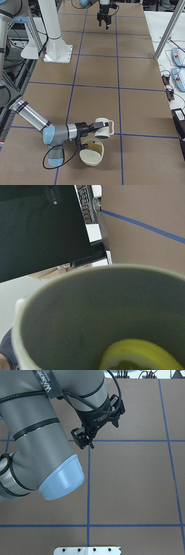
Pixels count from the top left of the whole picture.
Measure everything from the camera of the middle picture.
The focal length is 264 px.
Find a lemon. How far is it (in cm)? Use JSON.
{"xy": [143, 363], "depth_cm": 13.6}
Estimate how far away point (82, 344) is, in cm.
14.9
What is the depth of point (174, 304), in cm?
14.0
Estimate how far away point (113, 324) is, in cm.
15.0
